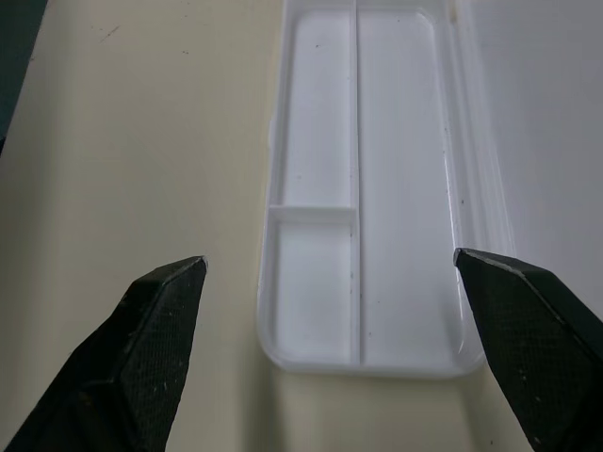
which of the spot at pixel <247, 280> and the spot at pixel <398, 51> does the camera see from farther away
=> The spot at pixel <398, 51>.
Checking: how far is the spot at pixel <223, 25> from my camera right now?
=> About 20 cm.
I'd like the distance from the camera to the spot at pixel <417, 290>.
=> About 15 cm.
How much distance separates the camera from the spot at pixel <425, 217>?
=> About 16 cm.
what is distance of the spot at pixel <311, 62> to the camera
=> About 19 cm.
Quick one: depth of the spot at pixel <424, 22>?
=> About 20 cm.
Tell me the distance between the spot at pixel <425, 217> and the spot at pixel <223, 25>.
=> About 15 cm.
